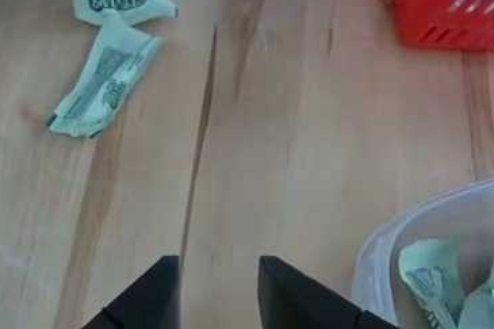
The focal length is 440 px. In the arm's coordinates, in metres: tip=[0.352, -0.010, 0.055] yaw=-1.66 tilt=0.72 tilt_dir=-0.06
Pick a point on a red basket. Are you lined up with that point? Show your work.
Red basket: pixel (482, 8)
Spot straight below the gripper: (218, 312)
Offset right in the picture ~ 0.108 m
Offset up in the picture ~ 0.116 m
Picture right, in the arm's axes = (cos(yaw), sin(yaw)) = (cos(-1.66), sin(-1.66)) = (-0.089, -0.996)
Picture up, in the arm's axes = (-sin(yaw), cos(yaw)) = (0.996, -0.089)
Move = offset right * picture right + offset up * picture up = 0.108 * (-0.089, -0.996) + 0.116 * (0.996, -0.089) = (0.106, -0.118) m
Goal = tip + move = (0.352, -0.010) + (0.106, -0.118) = (0.458, -0.128) m
Distance to move = sqrt(0.106**2 + (-0.118)**2) = 0.159 m
Lined up (within 0.02 m)? 0.159 >= 0.02, so no
